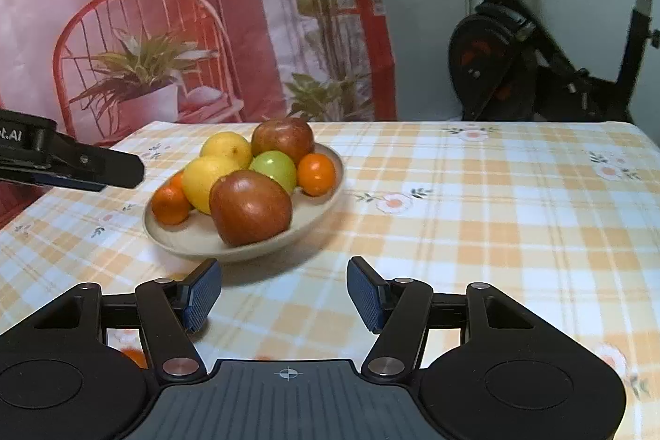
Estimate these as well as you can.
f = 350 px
How wide does the hand have to open to take the dark red apple near column 252, row 209, in centimeters? Reply in plain English. -> In reality, the dark red apple near column 252, row 209 is 5.8 cm wide.
For the fruit-filled beige plate and the dark red apple near column 252, row 209, which is farther from the camera? Reply in plain English. -> Checking the fruit-filled beige plate against the dark red apple near column 252, row 209, the farther from the camera turns out to be the fruit-filled beige plate.
